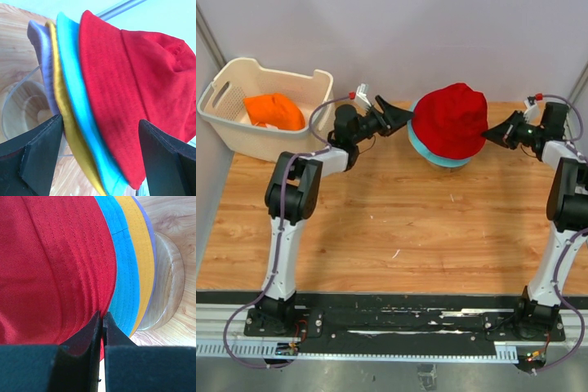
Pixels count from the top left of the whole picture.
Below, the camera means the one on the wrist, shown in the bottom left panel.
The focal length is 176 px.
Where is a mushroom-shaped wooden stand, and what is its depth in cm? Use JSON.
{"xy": [166, 281], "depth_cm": 23.2}
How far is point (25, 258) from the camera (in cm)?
13.2
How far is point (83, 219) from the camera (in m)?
0.135
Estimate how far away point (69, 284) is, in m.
0.140
